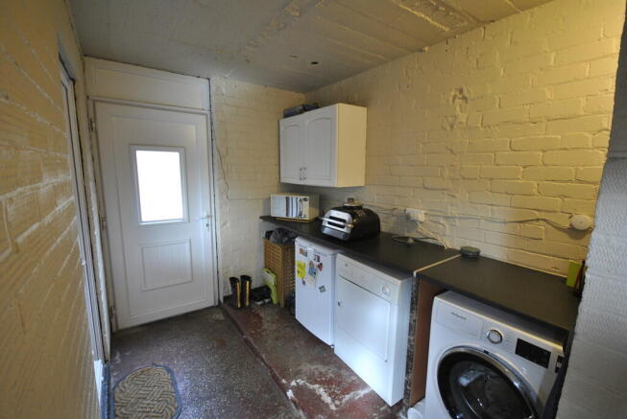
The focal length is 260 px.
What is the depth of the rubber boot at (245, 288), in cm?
286.9
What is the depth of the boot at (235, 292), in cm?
282.4
